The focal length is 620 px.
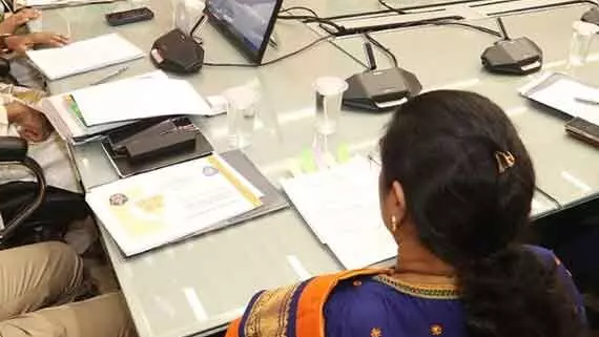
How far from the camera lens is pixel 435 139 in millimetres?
752

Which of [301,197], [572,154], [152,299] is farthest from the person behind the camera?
[572,154]

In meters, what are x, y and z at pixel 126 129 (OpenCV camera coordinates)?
(-0.40, -0.09, 1.41)

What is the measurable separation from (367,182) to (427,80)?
0.61 metres

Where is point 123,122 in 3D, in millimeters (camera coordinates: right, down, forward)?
(-407, -109, 1399)

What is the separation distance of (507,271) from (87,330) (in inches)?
36.5

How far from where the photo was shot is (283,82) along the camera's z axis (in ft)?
5.65

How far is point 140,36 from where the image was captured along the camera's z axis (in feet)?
6.41

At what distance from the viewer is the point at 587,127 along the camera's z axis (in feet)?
5.12

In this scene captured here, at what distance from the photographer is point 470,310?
73 centimetres

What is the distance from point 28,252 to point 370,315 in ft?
3.47

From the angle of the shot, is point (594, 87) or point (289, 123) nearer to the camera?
point (289, 123)

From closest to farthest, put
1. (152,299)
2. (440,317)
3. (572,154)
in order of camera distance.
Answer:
(440,317) < (152,299) < (572,154)

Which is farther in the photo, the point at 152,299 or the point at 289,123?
the point at 289,123

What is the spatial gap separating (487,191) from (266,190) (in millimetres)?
606

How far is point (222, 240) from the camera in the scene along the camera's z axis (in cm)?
116

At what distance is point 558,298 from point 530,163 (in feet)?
0.52

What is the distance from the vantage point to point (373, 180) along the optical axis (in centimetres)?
132

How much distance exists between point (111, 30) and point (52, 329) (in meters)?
1.06

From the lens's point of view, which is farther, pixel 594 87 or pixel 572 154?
pixel 594 87

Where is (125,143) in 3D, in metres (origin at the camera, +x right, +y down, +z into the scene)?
(-0.38, -0.06, 1.33)

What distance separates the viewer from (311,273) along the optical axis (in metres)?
1.11

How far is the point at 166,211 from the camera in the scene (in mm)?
1189
